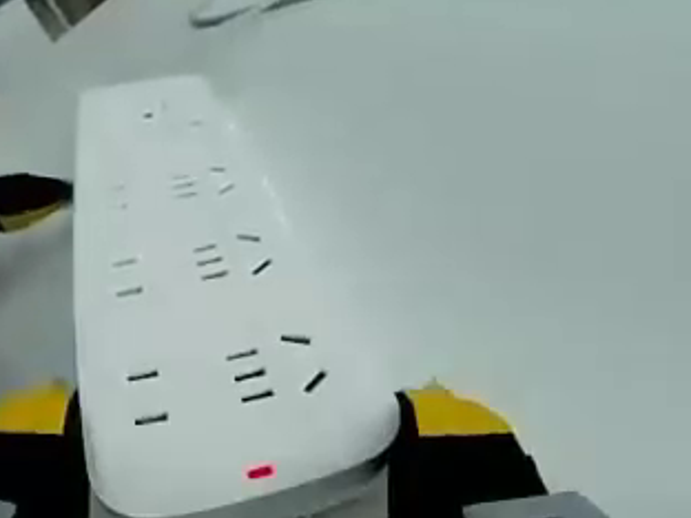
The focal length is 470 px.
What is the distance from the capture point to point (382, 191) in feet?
0.624

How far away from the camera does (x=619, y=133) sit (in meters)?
0.173

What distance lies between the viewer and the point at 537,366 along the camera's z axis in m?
0.131

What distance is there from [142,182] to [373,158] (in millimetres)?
100

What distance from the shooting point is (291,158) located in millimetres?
217

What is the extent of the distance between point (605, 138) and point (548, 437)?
0.408 ft

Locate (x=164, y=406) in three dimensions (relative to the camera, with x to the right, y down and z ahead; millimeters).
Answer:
(-39, 34, 96)

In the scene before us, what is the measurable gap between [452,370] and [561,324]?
38mm

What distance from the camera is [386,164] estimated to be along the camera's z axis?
0.652ft

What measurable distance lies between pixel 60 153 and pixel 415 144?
258 millimetres

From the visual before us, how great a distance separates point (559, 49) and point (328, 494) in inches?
9.15

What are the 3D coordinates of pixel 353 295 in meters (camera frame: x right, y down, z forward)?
(0.003, 0.013, 0.164)

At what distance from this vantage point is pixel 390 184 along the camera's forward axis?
0.191 meters

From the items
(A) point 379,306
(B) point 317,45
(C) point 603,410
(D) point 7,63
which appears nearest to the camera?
(C) point 603,410

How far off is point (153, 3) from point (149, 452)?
1.825 feet

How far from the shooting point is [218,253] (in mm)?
132

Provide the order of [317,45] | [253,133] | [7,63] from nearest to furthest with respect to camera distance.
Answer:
1. [253,133]
2. [317,45]
3. [7,63]

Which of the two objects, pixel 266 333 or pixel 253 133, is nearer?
pixel 266 333

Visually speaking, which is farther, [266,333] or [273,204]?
[273,204]

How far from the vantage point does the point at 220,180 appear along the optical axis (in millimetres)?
158

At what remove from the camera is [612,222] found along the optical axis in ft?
0.495

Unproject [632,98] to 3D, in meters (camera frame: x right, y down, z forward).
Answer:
(0.140, -0.066, 0.181)
